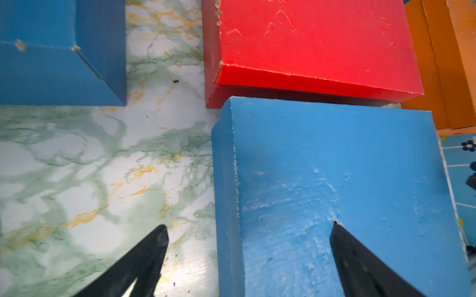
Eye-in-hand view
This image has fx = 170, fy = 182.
### sideways offset the blue box located at (63, 38) vs gripper
(Unit: centimetres) A rough figure will do.
left by 11cm

### right of the claw: the red box located at (333, 47)?
yep

### How far does the arm still need to advance before the fingertips are even with the red box located at (333, 47) (centimetres)? A rough figure will do.
16cm

### Does the hand have to go higher or lower in its camera image to point at the blue box located at (63, 38)?
up

### Project the fingertip-to-blue box located at (63, 38) vector onto the approach axis: how long is it (centimetres)? A rough figure will do.
6cm

